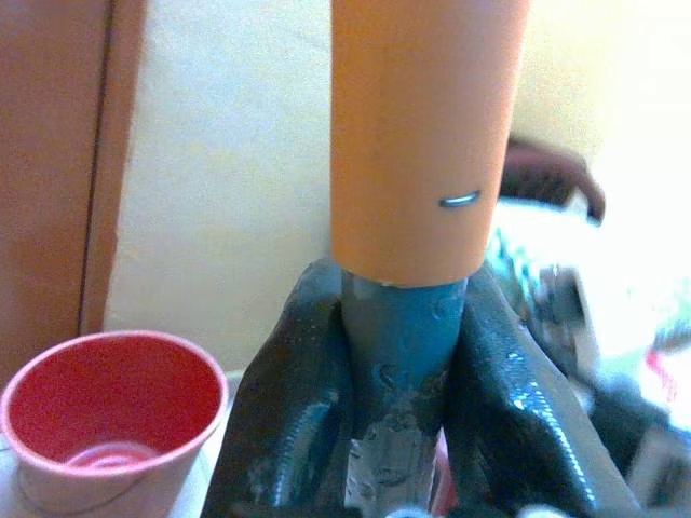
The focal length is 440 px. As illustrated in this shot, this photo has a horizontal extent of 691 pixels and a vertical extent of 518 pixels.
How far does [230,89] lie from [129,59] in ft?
0.473

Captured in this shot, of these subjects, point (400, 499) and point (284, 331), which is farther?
point (400, 499)

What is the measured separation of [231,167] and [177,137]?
10.6cm

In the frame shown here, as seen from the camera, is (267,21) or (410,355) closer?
(410,355)

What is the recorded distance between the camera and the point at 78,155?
1.974ft

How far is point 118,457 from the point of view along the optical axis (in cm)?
74.2

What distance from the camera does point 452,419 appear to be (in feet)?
0.232

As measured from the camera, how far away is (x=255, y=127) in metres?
0.727

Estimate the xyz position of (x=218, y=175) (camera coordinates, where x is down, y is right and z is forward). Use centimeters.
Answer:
(-14.2, -22.0, 74.4)

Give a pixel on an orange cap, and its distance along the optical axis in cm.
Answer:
[421,130], 5.4 cm

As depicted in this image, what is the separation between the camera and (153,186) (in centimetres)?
69.6

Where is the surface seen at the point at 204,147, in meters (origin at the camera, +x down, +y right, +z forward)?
(-0.178, -0.229, 0.698)

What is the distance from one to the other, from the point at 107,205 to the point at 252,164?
0.779 ft

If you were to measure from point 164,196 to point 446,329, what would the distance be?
28.85 inches

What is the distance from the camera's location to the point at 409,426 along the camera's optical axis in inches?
2.93

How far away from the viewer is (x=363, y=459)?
0.268 feet

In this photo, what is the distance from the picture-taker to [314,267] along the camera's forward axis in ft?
0.261

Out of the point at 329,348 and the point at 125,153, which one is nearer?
the point at 329,348
